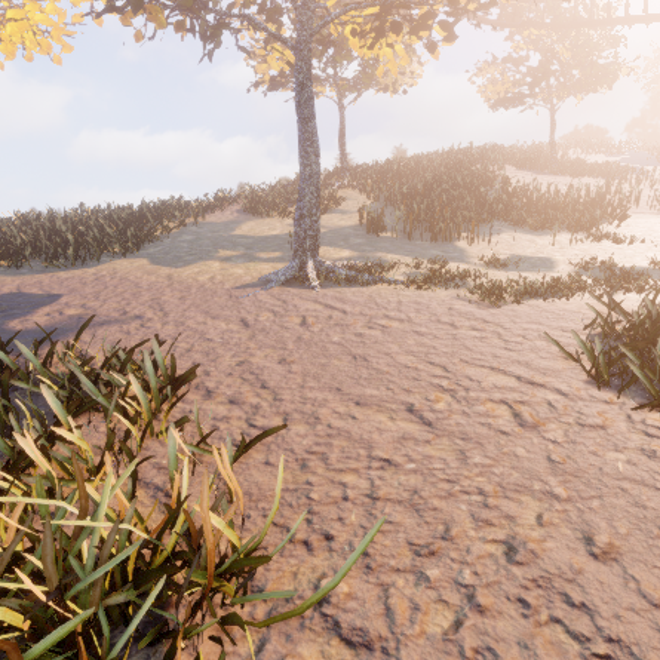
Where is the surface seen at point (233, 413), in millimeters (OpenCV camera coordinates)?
(-1203, 1028, 6094)

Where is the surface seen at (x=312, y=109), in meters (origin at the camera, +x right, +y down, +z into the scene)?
(-0.49, -6.33, 13.22)

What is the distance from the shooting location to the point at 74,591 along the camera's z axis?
2.73m

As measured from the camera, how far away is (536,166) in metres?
33.3

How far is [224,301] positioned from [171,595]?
8.55 metres

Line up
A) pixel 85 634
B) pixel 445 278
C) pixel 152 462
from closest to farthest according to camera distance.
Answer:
pixel 85 634 → pixel 152 462 → pixel 445 278

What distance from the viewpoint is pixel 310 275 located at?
12.7m

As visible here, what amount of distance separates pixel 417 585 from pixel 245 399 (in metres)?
3.56

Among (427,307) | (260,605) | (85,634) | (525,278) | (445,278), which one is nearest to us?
(85,634)

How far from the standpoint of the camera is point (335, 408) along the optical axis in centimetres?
613

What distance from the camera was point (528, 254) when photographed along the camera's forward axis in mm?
15585

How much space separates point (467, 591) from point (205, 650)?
5.86ft

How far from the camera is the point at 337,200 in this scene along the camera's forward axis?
2502cm

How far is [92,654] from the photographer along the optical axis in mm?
3047

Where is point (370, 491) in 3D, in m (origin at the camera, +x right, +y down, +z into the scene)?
(0.38, 1.49, 4.48)

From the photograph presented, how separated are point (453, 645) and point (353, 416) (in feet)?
9.95

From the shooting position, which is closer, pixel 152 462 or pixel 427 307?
pixel 152 462

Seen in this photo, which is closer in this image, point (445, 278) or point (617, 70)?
point (445, 278)

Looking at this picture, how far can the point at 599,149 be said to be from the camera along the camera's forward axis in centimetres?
4667

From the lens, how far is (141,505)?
4391 millimetres

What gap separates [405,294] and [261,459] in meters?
7.44

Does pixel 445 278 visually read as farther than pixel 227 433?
Yes

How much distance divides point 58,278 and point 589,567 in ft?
47.9
